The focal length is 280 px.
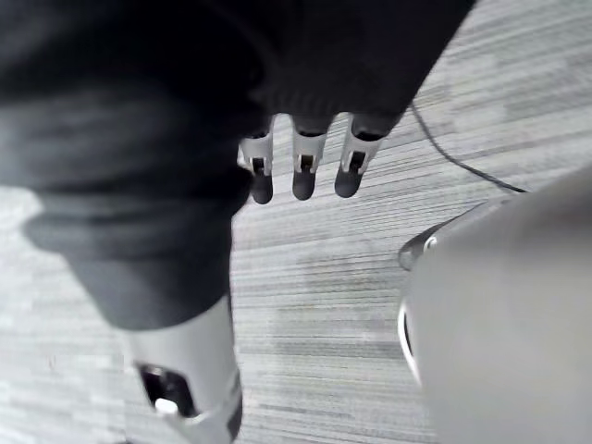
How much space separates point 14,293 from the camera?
97.7 centimetres

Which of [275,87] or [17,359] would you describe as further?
[17,359]

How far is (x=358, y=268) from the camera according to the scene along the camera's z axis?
56.1 cm

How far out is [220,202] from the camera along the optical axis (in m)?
0.065

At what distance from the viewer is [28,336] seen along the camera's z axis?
92.7 cm

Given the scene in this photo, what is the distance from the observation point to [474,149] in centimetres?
51.5

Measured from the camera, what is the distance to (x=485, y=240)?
0.128m

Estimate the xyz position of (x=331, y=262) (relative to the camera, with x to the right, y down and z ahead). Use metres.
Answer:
(0.090, 0.061, 0.581)

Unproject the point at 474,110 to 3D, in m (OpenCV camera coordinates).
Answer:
(0.349, -0.230, 0.522)

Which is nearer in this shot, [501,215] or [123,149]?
[123,149]

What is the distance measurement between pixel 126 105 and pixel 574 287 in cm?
14.0

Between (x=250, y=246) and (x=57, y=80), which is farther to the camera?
(x=250, y=246)

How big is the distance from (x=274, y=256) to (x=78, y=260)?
569mm

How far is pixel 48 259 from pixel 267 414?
851 mm

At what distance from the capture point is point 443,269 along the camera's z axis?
0.141 meters

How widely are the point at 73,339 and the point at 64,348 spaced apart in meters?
0.056

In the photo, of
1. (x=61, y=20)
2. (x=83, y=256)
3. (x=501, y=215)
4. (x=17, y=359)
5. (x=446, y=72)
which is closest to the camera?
(x=61, y=20)

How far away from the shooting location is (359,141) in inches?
5.17

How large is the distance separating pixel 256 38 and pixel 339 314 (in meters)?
0.566

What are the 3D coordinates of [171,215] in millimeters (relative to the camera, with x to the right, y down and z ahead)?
(-25, -4, 60)

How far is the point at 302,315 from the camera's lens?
0.597 metres

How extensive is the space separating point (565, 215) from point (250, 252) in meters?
0.582

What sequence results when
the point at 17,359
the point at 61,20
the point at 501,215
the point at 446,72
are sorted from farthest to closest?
the point at 17,359, the point at 446,72, the point at 501,215, the point at 61,20
